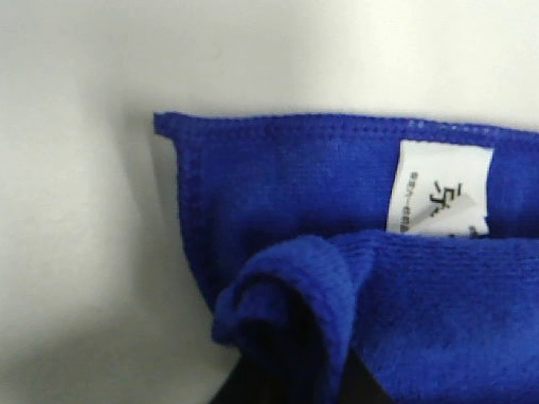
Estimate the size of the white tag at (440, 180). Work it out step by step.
Physical size: about 2.4 cm
Edge pixels: (436, 235), (444, 143)
Apparent size = sqrt((444 - 436)^2 + (235 - 143)^2) = 92 px
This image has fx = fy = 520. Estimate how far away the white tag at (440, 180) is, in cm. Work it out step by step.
Distance = focal length * physical size / apparent size = 520 * 2.4 / 92 = 13.6 cm
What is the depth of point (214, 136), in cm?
12.2
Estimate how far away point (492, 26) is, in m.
0.13
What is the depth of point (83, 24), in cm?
11.2
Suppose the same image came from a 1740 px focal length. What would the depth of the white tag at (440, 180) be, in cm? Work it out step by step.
Distance = focal length * physical size / apparent size = 1740 * 2.4 / 92 = 45.4 cm
